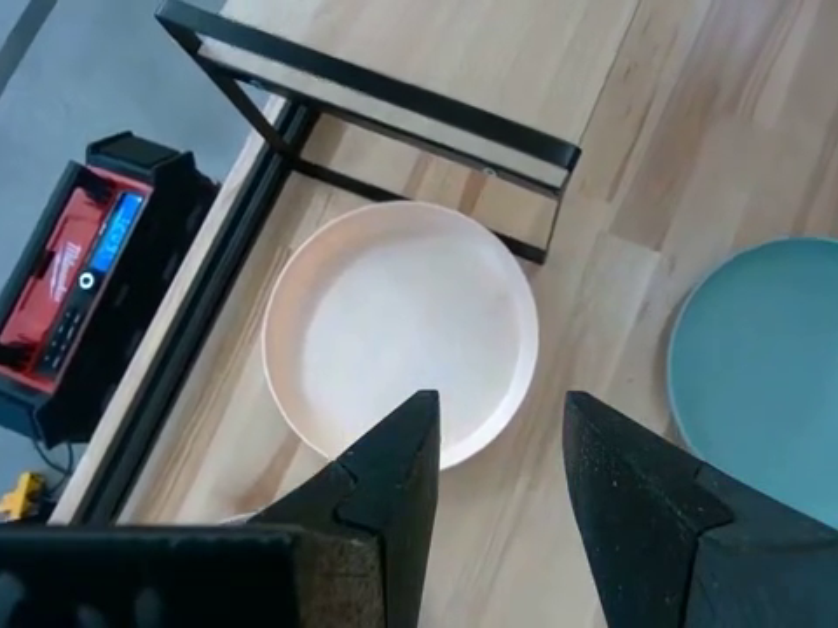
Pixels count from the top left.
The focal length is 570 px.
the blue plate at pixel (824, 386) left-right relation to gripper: right
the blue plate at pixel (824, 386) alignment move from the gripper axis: right 9.1 in, down 4.4 in
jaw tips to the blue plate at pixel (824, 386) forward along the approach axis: 9.3 in
